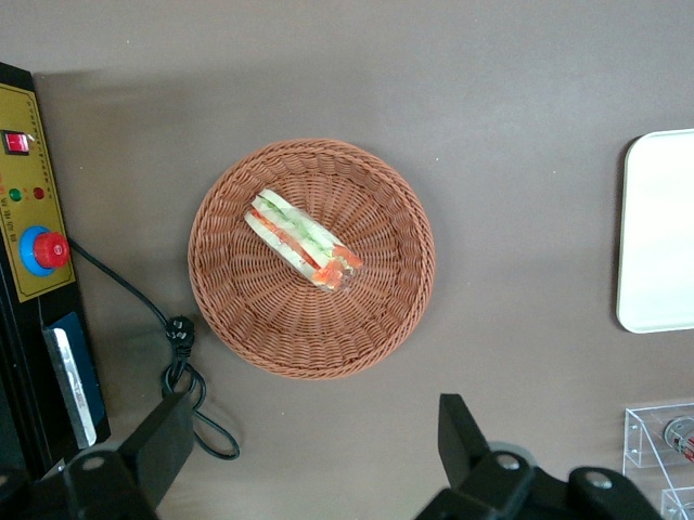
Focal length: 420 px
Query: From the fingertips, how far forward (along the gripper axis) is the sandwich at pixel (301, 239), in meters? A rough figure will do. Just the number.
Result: 0.29
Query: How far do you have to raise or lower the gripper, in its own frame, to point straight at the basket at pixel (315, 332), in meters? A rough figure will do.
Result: down by 0.10
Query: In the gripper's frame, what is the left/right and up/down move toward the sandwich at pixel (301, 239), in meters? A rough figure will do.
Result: left by 0.04 and up by 0.03
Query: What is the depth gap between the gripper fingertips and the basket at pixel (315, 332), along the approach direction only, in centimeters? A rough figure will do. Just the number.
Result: 39
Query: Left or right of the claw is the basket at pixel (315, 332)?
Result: left
